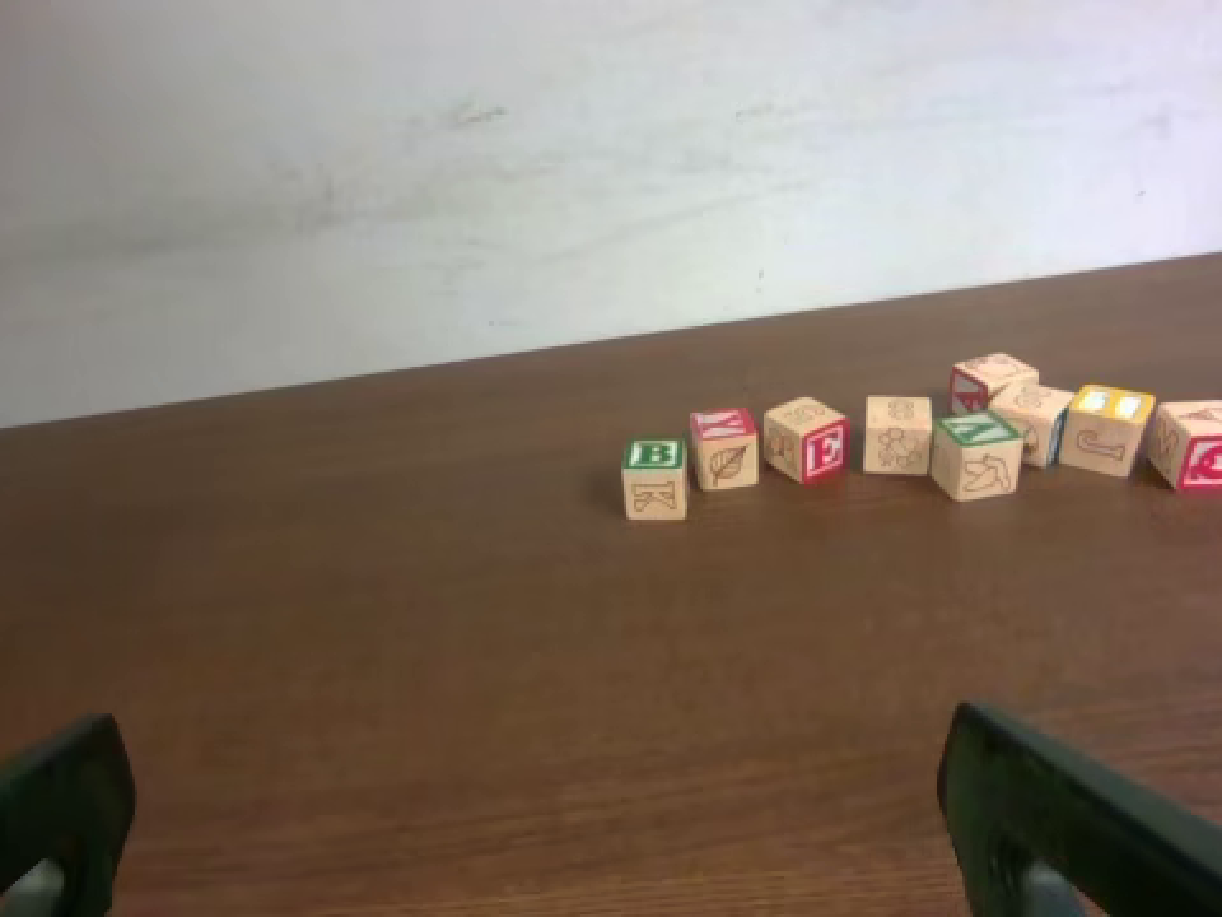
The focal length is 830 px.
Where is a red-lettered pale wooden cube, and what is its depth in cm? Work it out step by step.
Pixel: (1210, 441)
Edges: (1207, 401), (1207, 490)
Apparent size = 490 - 401 = 89 px
True size ~ 4.1 cm
Distance from the camera = focal length * true size / apparent size = 830 * 4.1 / 89 = 38.2 cm
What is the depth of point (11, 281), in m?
0.59
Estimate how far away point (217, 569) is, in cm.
43.3
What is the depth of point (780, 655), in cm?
32.6
